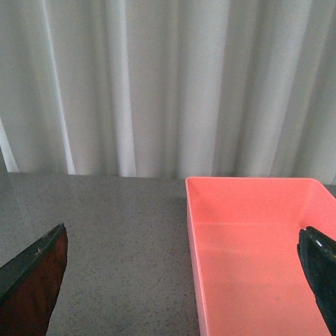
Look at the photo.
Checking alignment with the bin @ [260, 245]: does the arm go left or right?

Right

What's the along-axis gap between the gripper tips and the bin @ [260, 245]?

11.3 in

